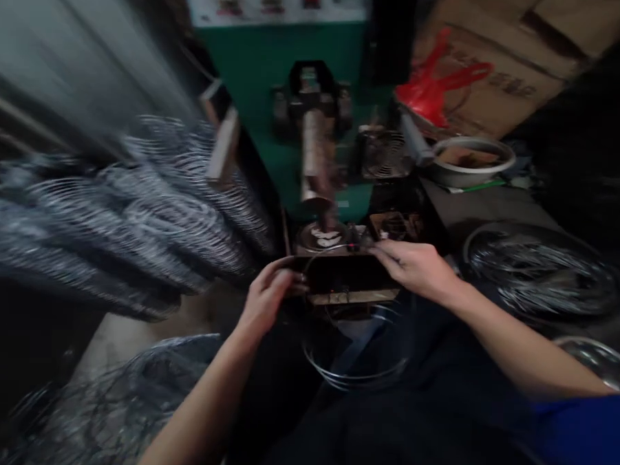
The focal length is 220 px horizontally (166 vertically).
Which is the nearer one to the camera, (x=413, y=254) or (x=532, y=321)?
(x=413, y=254)

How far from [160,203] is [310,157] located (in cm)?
52.6

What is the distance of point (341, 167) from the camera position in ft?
2.096

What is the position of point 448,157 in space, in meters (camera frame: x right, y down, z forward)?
(0.539, -0.385, 0.765)

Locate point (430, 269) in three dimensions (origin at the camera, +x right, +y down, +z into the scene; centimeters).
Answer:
(14.3, 5.9, 23.7)

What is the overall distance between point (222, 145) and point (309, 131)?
0.190 meters

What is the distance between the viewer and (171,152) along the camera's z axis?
28.49 inches

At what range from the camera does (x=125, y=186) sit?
68.3cm

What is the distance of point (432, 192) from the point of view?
0.803m

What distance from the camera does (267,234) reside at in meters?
0.905

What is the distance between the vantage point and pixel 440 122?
1.584ft

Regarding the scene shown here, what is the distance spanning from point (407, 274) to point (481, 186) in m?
0.829

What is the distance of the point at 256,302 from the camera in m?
0.326

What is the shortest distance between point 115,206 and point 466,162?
1.134 meters

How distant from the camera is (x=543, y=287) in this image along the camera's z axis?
48.6cm

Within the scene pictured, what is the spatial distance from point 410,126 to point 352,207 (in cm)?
52.1

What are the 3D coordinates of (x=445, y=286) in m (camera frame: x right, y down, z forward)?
(0.161, 0.084, 0.235)

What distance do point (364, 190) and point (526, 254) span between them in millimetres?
567

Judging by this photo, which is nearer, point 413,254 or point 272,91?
point 413,254

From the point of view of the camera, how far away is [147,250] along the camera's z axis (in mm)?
773
